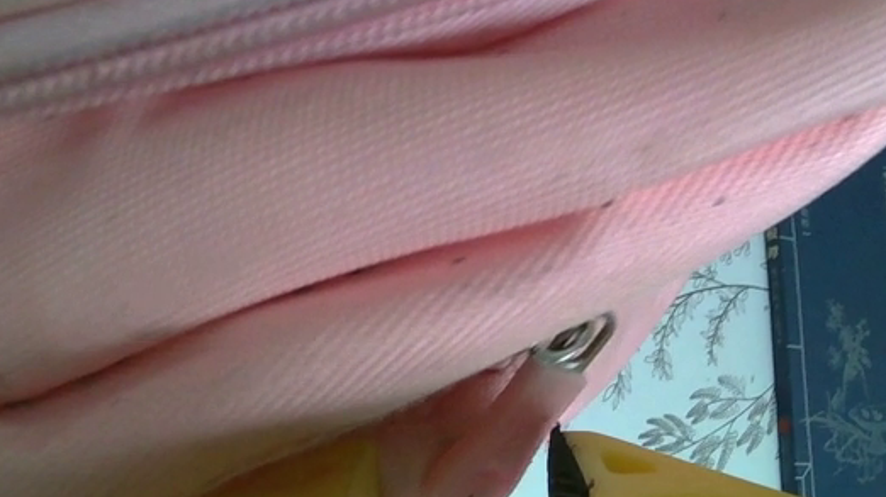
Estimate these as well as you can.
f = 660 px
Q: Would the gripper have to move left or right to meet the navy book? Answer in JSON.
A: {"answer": "right"}
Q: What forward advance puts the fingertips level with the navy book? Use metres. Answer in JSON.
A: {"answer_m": 0.204}
